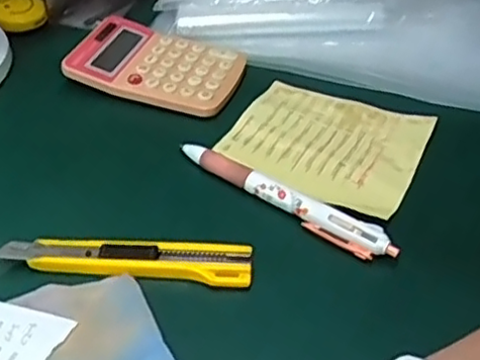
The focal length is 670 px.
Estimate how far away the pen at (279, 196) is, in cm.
38.0
